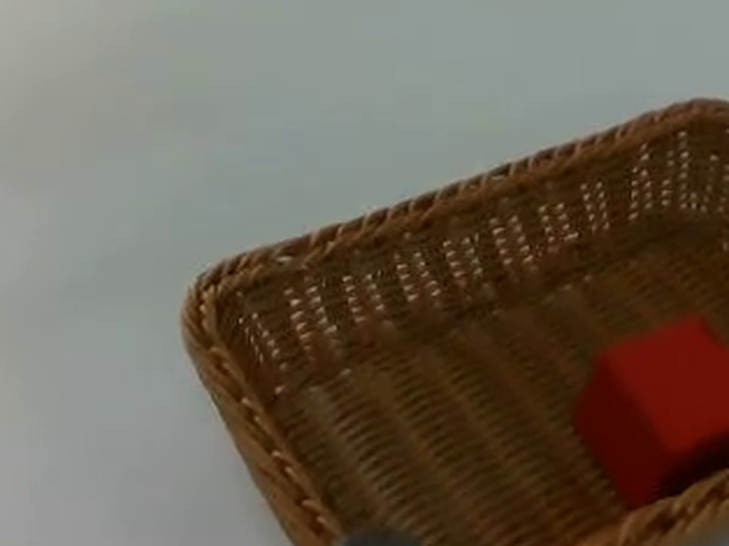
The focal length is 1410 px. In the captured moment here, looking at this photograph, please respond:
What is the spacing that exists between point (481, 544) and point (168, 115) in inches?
12.19

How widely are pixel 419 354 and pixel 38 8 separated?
1.114 ft

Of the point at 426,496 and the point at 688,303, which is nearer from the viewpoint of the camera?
the point at 426,496

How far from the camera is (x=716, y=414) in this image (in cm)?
52.5

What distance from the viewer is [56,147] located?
0.719 meters

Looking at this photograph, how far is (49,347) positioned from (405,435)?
6.50 inches

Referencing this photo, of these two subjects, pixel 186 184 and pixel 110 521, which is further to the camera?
pixel 186 184

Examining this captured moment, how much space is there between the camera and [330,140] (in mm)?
729

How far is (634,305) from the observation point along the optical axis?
0.634 meters

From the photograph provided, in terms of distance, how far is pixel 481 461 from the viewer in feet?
1.869

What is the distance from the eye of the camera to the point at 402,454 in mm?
570

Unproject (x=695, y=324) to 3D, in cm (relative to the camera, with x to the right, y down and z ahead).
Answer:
(13.0, 2.0, 55.4)

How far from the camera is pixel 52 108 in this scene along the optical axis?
0.741 metres

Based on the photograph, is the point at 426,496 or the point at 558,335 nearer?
the point at 426,496

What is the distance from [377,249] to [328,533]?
0.143 m

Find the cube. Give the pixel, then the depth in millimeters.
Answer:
(674,405), 526 millimeters

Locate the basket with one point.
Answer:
(351,519)

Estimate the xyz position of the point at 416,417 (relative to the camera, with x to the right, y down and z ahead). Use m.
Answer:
(0.022, 0.060, 0.585)

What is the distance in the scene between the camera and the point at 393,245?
1.948 feet
